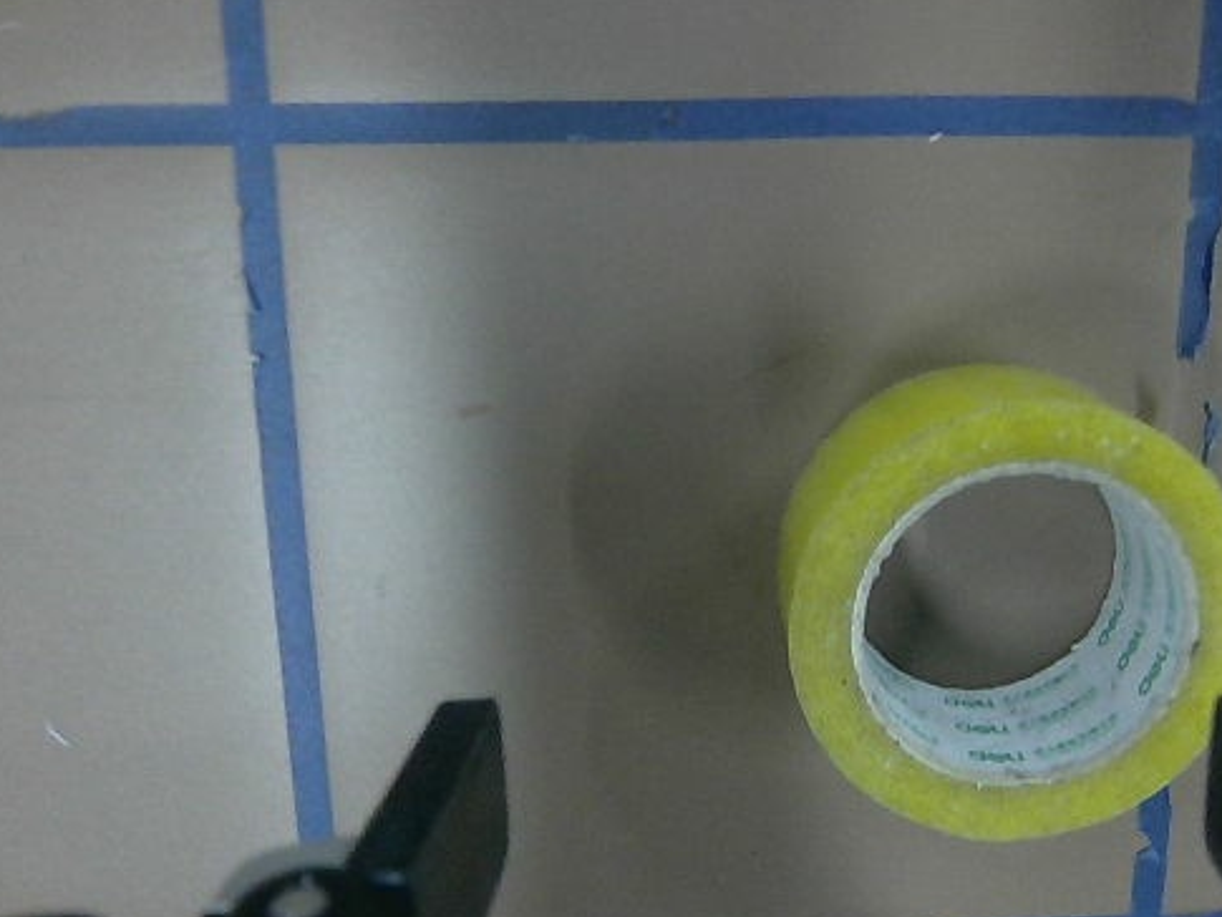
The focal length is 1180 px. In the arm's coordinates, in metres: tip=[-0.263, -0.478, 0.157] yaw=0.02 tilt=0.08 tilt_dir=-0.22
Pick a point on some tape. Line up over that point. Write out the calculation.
Tape: pixel (1064, 749)
Where the gripper would land: (780, 458)
Gap right in the image ≈ 0.070 m
Gap up in the image ≈ -0.071 m
Image right, in the arm's axes = (cos(yaw), sin(yaw)) = (cos(0.02), sin(0.02)) = (1.000, 0.020)
Image up, in the arm's axes = (-sin(yaw), cos(yaw)) = (-0.020, 1.000)
Move = gap right × image right + gap up × image up = 0.070 × (1.000, 0.020) + (-0.071) × (-0.020, 1.000) = (0.071, -0.070) m
New position = tip + move = (-0.263, -0.478) + (0.071, -0.070) = (-0.192, -0.548) m
Distance to move = √(0.071² + (-0.070)²) = 0.100 m
Already lined up (within 0.02 m)? 0.100 ≥ 0.02, so no
